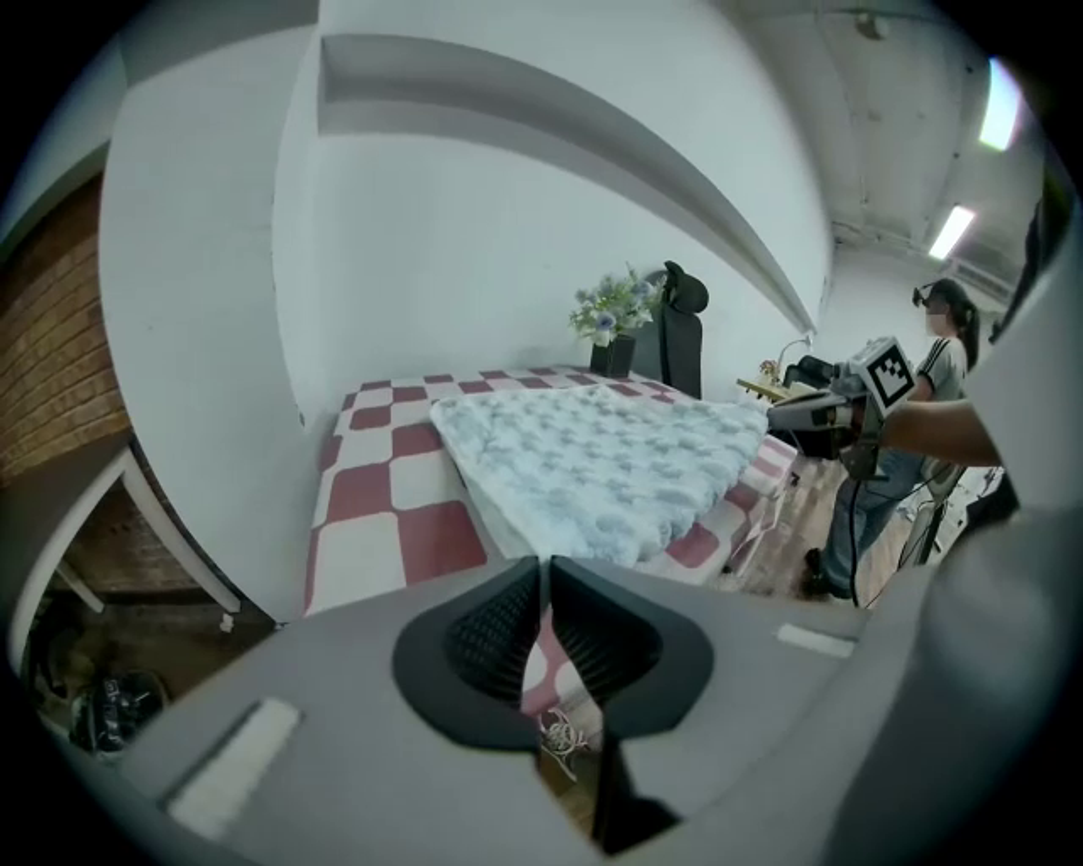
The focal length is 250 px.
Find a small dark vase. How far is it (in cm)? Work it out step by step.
Location: (611, 359)
Edge pixels: (592, 350), (632, 358)
Size in the image = √((632 − 592)² + (358 − 350)²) = 41 px
Actual size ≈ 11.7 cm
Distance = focal length × actual size ÷ size in the image = 250 × 11.7 ÷ 41 = 71.3 cm
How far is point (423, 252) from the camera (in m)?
0.48
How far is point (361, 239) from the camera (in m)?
0.40
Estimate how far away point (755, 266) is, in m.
1.17
